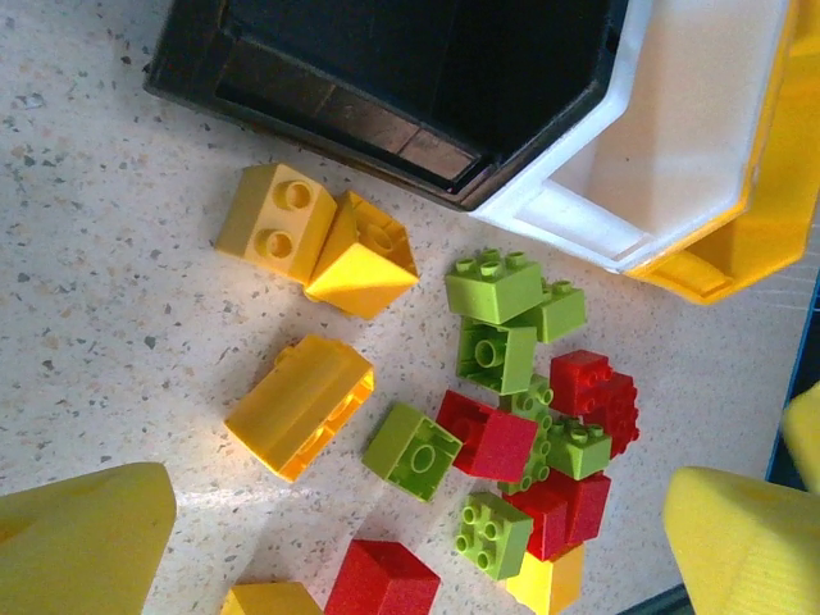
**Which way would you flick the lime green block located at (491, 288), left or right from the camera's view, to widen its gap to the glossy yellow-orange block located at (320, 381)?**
Right.

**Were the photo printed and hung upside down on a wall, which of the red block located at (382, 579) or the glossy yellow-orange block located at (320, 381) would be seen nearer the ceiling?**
The red block.

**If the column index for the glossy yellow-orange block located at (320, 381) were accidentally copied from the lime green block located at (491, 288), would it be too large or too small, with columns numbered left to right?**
Too large.

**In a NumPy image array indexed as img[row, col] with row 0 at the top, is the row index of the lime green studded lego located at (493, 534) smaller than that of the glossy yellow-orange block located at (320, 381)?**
No.

